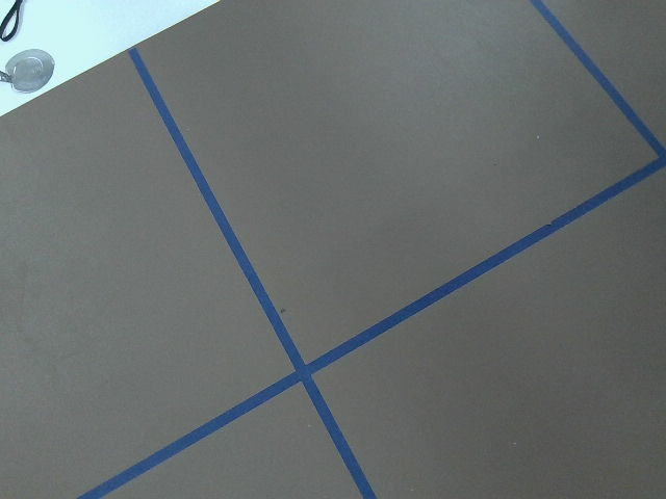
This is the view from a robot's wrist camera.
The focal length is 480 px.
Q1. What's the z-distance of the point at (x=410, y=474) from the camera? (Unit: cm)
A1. 41.5

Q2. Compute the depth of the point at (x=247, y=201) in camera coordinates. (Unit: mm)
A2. 484

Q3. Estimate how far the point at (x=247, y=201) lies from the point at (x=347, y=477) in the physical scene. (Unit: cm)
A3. 27.4

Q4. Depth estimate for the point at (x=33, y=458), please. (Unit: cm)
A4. 43.9

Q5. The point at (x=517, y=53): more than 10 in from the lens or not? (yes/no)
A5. Yes.

